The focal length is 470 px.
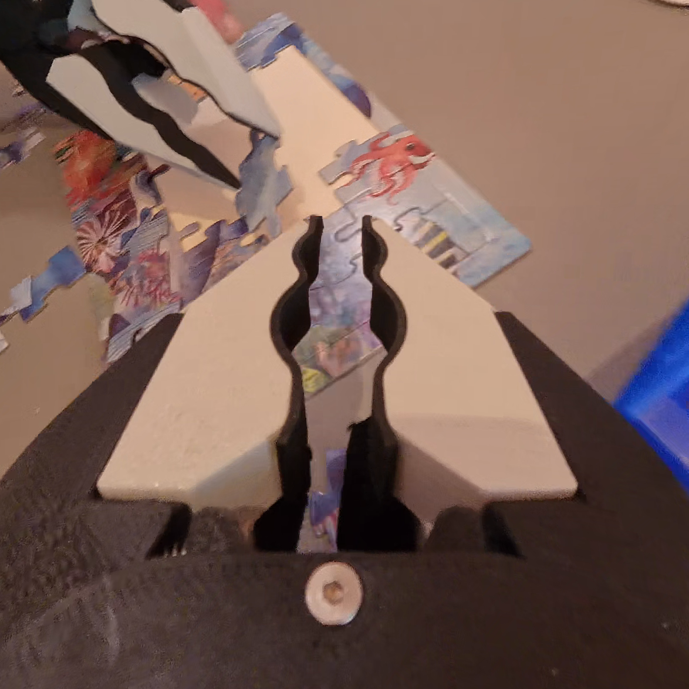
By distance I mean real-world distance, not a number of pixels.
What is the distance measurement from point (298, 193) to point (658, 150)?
190 millimetres

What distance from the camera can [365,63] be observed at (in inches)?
11.94

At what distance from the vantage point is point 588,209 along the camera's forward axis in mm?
221

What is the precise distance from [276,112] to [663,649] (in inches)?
12.87

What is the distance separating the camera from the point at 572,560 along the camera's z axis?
61 millimetres

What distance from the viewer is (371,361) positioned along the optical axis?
0.731ft

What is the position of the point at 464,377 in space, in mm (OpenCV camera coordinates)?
(20, 5, 82)

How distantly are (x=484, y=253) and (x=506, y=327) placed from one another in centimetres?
14.6

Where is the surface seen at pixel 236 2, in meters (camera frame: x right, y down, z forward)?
(-0.096, -0.306, 0.378)

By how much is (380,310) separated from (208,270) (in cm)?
18.6

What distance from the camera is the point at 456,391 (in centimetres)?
8.0

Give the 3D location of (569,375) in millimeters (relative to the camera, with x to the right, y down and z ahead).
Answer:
(39, 5, 83)

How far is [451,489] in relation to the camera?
0.070 metres

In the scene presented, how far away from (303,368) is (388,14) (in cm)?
27.6

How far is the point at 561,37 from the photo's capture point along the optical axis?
0.871 feet

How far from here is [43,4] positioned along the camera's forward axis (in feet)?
0.578

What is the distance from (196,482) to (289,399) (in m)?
0.018

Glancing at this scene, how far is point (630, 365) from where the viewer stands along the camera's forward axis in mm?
194
